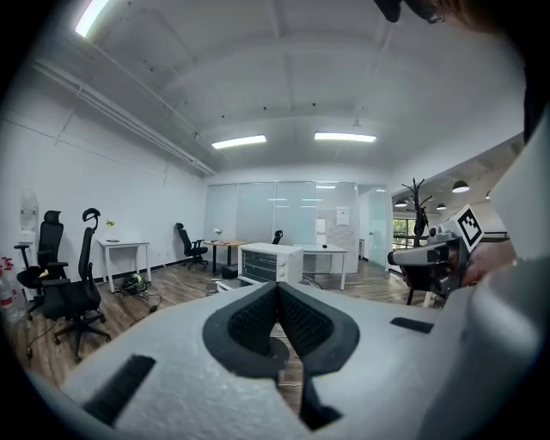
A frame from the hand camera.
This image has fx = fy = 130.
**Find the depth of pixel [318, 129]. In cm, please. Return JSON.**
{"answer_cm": 273.6}

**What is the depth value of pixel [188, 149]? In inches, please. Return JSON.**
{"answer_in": 115.9}

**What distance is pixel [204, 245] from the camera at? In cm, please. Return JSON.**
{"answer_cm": 367.9}

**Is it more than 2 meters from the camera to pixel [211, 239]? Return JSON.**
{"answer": true}

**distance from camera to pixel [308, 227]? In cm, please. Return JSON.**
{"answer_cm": 321.7}

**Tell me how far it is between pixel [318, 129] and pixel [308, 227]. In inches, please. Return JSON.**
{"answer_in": 97.8}

